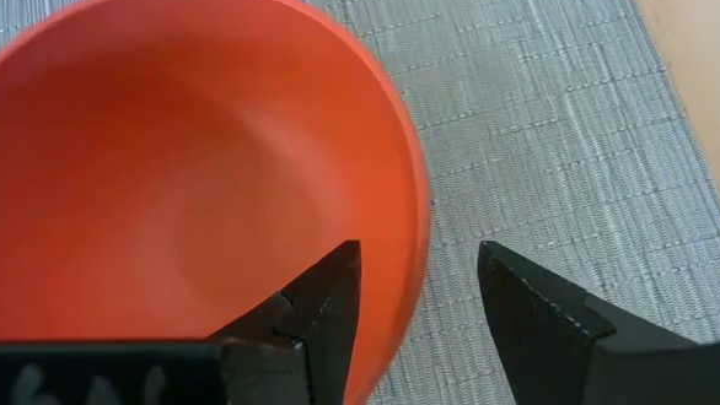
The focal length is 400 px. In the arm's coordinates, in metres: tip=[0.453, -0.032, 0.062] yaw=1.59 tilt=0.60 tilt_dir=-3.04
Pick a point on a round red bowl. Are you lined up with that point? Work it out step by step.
Round red bowl: at (204, 151)
Going straight down, the gripper lands at: (421, 257)
Gap right in the image ≈ -0.089 m
Gap up in the image ≈ 0.048 m
Image right, in the arm's axes = (cos(yaw), sin(yaw)) = (cos(1.59), sin(1.59)) = (-0.019, 1.000)
Image up, in the arm's axes = (-sin(yaw), cos(yaw)) = (-1.000, -0.019)
Move = gap right × image right + gap up × image up = -0.089 × (-0.019, 1.000) + 0.048 × (-1.000, -0.019) = (-0.046, -0.090) m
New position = tip + move = (0.453, -0.032) + (-0.046, -0.090) = (0.407, -0.122) m
Length of the move = √((-0.046)² + (-0.090)²) = 0.101 m
Lined up (within 0.02 m)? 0.101 ≥ 0.02, so no
